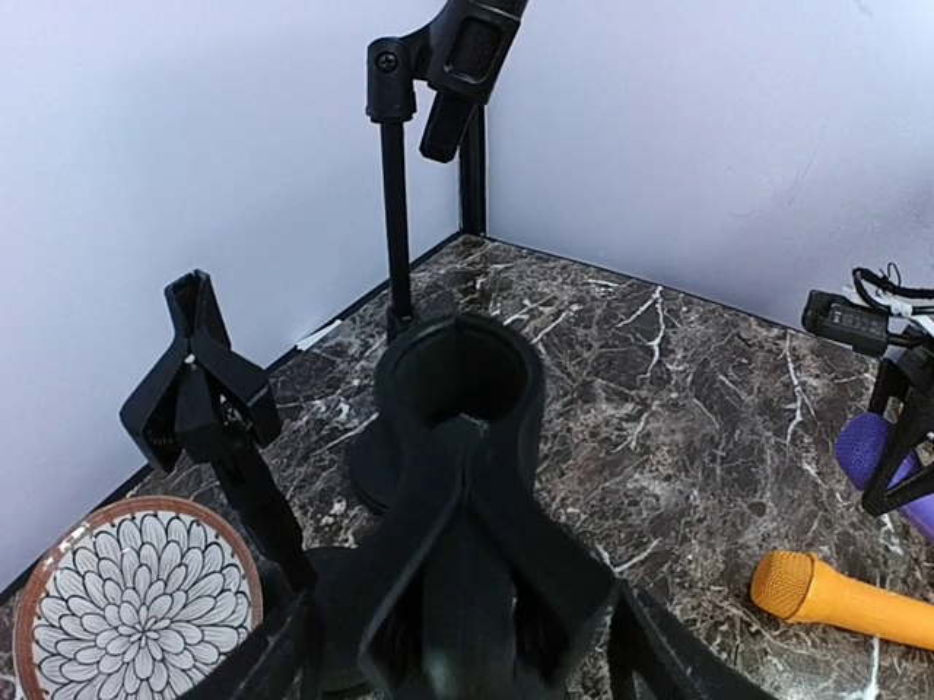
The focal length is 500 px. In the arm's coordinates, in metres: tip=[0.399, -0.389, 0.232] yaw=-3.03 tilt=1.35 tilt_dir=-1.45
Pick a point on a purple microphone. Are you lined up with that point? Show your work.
Purple microphone: pixel (861, 444)
Where the gripper would land if lowered straight down: (467, 617)
Error right in the picture ≈ 0.237 m
Error up in the picture ≈ 0.109 m
Picture right, in the arm's axes = (cos(yaw), sin(yaw)) = (cos(-3.03), sin(-3.03)) = (-0.994, -0.111)
Picture up, in the arm's axes = (-sin(yaw), cos(yaw)) = (0.111, -0.994)
Move = error right × picture right + error up × picture up = 0.237 × (-0.994, -0.111) + 0.109 × (0.111, -0.994) = (-0.223, -0.135) m
New position = tip + move = (0.399, -0.389) + (-0.223, -0.135) = (0.176, -0.524) m
Length of the move = √((-0.223)² + (-0.135)²) = 0.261 m
Lined up (within 0.02 m)? 0.261 ≥ 0.02, so no
